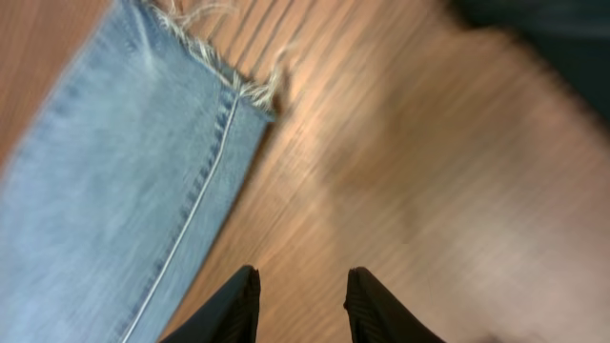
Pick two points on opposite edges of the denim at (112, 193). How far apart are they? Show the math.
Actual span ≈ 15.9 cm
Edge pixels: (21, 142), (210, 247)
Span in the image = √((210 − 21)² + (247 − 142)²) = 216 px
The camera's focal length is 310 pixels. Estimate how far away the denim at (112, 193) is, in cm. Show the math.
Distance = focal length × actual span / span in the image = 310 × 15.9 / 216 = 22.8 cm
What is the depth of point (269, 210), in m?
0.19
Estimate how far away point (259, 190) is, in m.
0.19
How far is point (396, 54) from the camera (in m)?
0.16
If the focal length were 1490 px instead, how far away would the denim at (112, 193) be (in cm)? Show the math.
Distance = focal length × actual span / span in the image = 1490 × 15.9 / 216 = 109.7 cm
